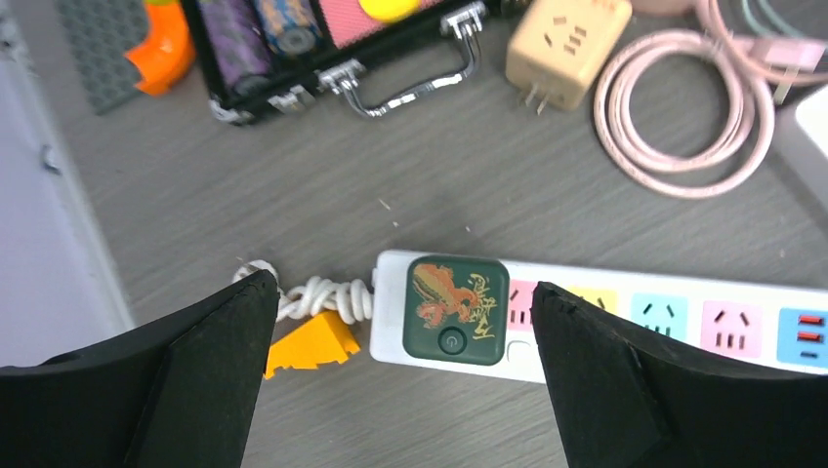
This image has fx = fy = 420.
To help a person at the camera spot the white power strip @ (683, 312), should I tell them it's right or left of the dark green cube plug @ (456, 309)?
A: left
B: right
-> B
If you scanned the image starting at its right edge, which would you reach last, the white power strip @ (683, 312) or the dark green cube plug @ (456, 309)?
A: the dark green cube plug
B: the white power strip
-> A
